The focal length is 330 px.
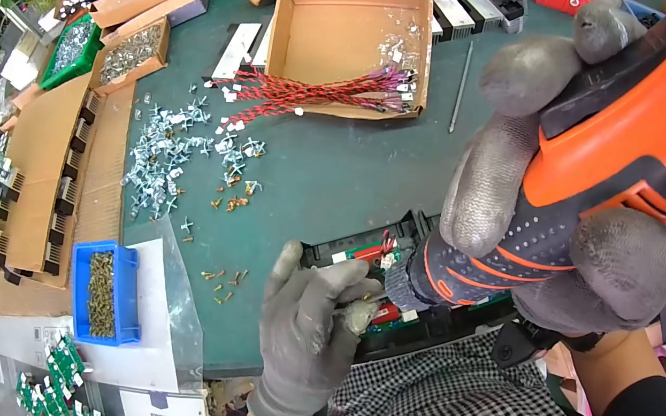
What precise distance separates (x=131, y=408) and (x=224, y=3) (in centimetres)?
77.5

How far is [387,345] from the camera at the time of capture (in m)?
0.341

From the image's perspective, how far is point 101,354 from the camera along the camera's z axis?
386mm

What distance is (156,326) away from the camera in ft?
1.281

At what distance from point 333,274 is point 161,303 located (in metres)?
0.314

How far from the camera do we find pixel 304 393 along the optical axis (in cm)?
21.3

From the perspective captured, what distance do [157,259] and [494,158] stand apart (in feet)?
1.494

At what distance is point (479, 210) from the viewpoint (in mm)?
93

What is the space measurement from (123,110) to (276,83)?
1.125ft

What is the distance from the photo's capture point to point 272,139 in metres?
0.455

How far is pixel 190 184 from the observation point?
0.447 m

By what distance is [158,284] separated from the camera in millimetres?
410

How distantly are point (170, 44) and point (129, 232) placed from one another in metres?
0.398

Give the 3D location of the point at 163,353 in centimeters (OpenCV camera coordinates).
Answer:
(-22.9, 20.3, 37.8)

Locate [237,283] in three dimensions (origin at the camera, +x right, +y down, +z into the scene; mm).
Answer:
(-118, 96, 393)

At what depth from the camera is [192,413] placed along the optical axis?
346 mm

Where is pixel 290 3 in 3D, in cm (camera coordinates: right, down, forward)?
(-6.2, -31.7, 43.9)
